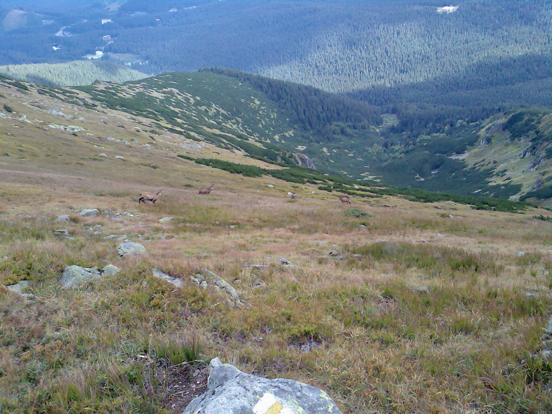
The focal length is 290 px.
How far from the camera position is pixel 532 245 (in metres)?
13.5

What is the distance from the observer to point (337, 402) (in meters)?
3.49

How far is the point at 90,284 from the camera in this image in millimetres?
6137

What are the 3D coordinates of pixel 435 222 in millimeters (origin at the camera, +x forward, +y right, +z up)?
(20266, 11165, -1073)

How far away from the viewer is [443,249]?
1069 cm

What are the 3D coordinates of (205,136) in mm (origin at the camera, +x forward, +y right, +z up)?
(78812, -19258, 19111)

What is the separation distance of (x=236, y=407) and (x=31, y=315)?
4312mm

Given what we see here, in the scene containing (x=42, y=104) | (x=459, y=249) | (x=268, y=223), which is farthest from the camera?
(x=42, y=104)

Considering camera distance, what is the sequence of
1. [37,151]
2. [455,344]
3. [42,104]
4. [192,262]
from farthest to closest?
[42,104] → [37,151] → [192,262] → [455,344]

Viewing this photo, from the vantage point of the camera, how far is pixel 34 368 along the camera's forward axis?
12.4 feet

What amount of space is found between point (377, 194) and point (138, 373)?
5142 centimetres

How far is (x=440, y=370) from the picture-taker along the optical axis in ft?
13.1

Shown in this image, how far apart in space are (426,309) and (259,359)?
3.54m

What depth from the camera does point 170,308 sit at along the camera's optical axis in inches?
212

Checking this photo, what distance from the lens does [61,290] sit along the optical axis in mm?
5770

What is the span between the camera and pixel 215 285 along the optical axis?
21.1 ft

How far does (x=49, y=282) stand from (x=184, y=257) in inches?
131

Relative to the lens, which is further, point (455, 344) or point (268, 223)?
point (268, 223)

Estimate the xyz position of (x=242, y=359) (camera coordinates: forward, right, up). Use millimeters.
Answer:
(4203, -480, -2214)

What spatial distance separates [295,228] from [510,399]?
44.2 ft

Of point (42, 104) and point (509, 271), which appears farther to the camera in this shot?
point (42, 104)

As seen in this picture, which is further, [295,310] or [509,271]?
[509,271]

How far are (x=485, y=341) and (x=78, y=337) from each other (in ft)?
20.6
